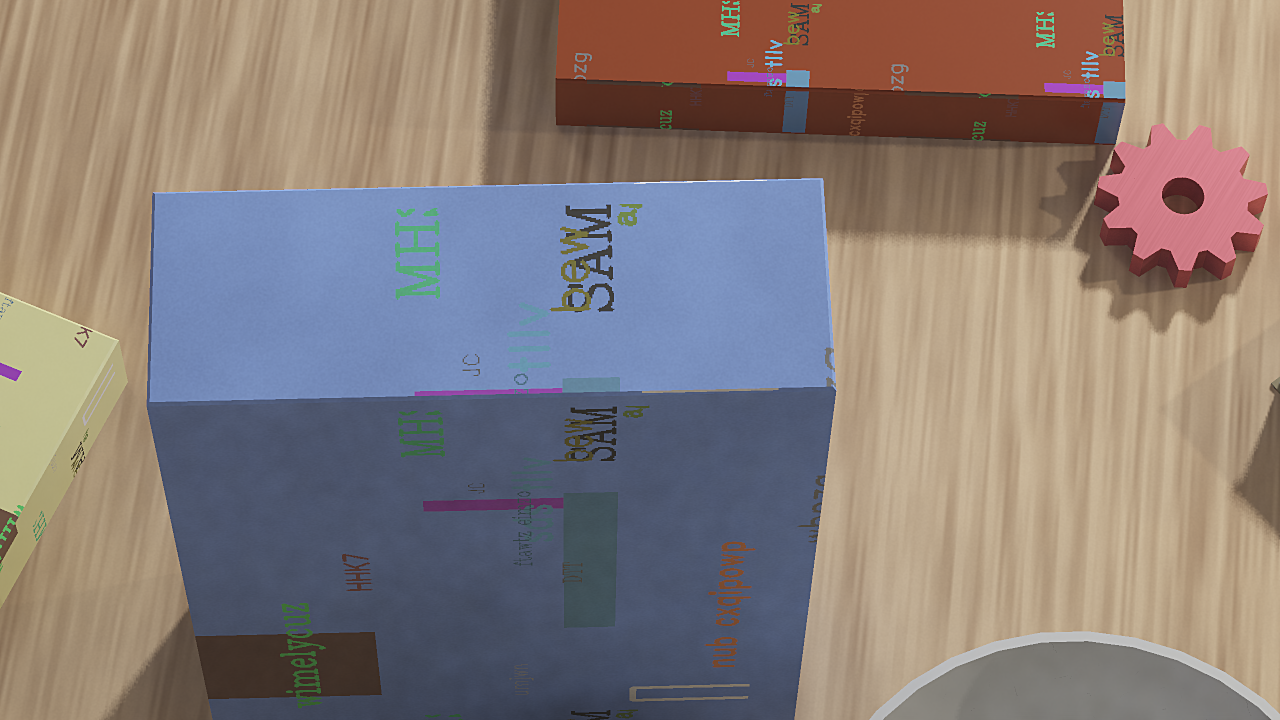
Ranking point 195,351 and the gear at 1169,229 by depth, the farther comes out as the gear at 1169,229.
From the gear at 1169,229 to the box at 495,445 it is 32 centimeters.
The estimated depth of point 889,70 from the camera is 123 centimeters.
Ranking point 199,563 and point 1217,144 by depth, the farther comes out as point 1217,144.
Along the camera's viewing axis, the box at 495,445 is 98 centimeters out.
When point 632,555 and point 1163,369 are compared by camera distance, the farther is point 1163,369.
The depth of point 174,583 is 117 centimeters.
